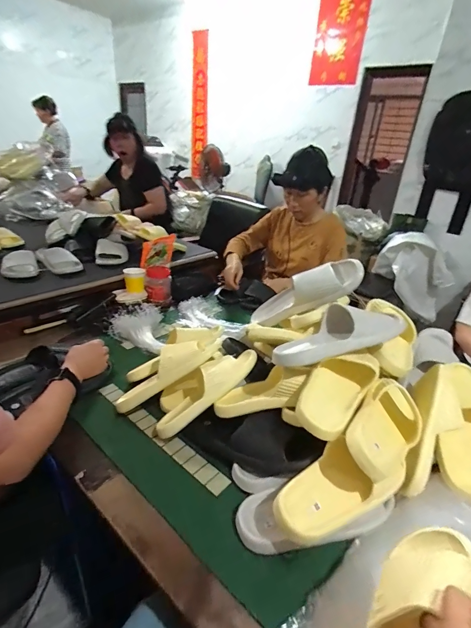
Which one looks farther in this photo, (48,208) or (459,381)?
(48,208)

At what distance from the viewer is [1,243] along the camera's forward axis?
49.14 inches

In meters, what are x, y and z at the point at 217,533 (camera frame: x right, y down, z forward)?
(-0.028, 0.354, 0.548)

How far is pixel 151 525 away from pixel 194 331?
42.1 centimetres

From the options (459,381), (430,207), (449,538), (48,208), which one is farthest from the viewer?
(430,207)

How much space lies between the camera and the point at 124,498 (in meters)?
0.579

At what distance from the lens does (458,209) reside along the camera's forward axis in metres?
2.114

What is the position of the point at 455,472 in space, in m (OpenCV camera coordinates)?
(0.390, 0.281, 0.605)

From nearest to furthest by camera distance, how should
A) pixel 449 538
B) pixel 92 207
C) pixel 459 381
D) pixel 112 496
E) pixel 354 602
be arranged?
pixel 449 538, pixel 354 602, pixel 112 496, pixel 459 381, pixel 92 207

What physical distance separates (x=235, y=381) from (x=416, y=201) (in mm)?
2128

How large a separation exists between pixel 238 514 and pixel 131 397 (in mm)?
308

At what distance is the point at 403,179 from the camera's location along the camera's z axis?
2192 mm

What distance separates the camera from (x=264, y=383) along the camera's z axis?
680 millimetres

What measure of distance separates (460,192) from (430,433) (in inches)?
80.37

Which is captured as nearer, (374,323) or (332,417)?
(332,417)

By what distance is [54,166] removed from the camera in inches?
74.53

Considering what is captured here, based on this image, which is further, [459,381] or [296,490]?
[459,381]

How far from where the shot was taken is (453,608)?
266 millimetres

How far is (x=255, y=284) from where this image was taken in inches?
50.27

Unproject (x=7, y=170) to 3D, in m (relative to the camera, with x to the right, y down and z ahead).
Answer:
(-1.139, -0.715, 1.699)

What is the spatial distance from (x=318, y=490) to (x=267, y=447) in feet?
0.385

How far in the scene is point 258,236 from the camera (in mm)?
1473

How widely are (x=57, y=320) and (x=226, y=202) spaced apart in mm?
1311
